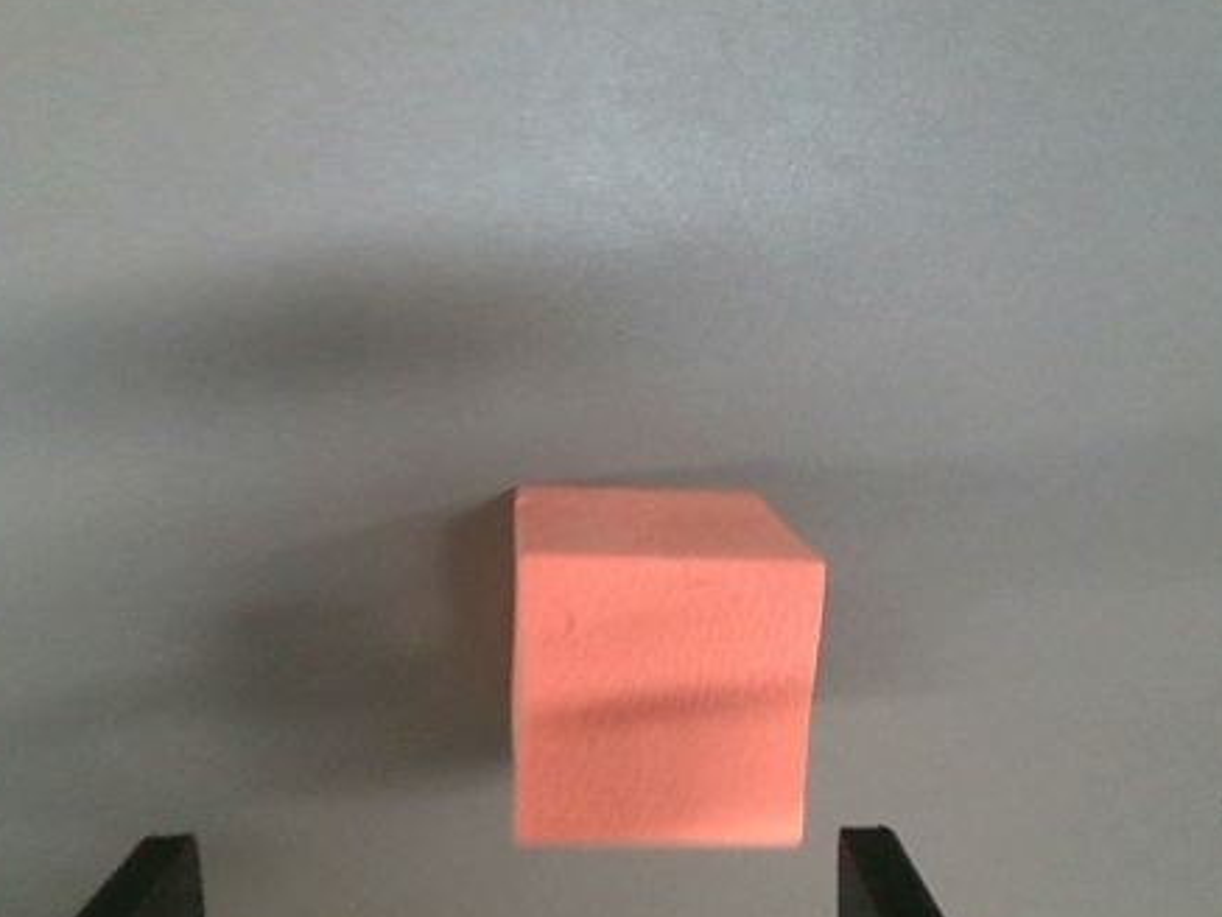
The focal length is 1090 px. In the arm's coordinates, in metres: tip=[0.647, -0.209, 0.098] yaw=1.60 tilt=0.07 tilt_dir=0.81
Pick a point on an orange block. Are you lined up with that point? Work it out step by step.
Orange block: pixel (666, 666)
Where the gripper would land: (524, 721)
Offset right in the picture ≈ 0.027 m
Offset up in the picture ≈ 0.011 m
Picture right, in the arm's axes = (cos(yaw), sin(yaw)) = (cos(1.60), sin(1.60)) = (-0.029, 1.000)
Picture up, in the arm's axes = (-sin(yaw), cos(yaw)) = (-1.000, -0.029)
Move = offset right × picture right + offset up × picture up = 0.027 × (-0.029, 1.000) + 0.011 × (-1.000, -0.029) = (-0.012, 0.027) m
New position = tip + move = (0.647, -0.209) + (-0.012, 0.027) = (0.635, -0.182) m
Length of the move = √((-0.012)² + 0.027²) = 0.030 m
Lined up (within 0.02 m)? 0.030 ≥ 0.02, so no
